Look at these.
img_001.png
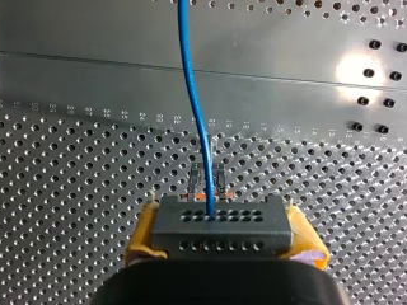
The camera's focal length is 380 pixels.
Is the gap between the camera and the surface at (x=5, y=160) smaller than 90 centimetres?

Yes.

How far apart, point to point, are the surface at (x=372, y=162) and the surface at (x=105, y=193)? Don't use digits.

Thirty-two centimetres.

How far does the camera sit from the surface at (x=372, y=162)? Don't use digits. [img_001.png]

Forty-five centimetres.

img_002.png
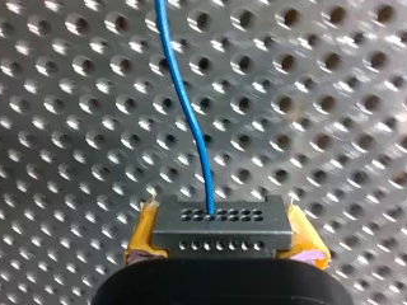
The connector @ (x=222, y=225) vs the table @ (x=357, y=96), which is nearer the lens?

The connector.

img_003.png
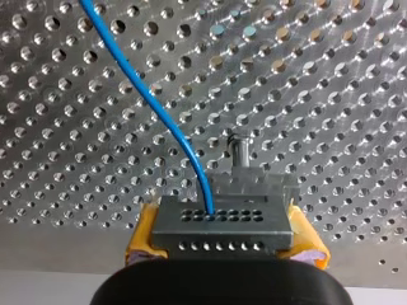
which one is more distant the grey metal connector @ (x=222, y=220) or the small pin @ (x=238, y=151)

The small pin.

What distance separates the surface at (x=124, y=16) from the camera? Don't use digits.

Twenty-four centimetres.

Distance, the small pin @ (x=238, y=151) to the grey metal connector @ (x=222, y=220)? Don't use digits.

Fifteen centimetres.

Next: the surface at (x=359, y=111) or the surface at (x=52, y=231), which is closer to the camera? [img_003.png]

The surface at (x=359, y=111).

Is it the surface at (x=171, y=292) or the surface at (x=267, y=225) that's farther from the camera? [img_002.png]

The surface at (x=267, y=225).

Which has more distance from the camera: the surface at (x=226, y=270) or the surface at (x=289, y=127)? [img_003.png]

The surface at (x=289, y=127).

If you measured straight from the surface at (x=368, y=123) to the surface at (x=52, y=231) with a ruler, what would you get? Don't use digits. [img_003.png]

Twenty-eight centimetres.

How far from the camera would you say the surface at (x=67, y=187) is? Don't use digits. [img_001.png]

Forty-seven centimetres.

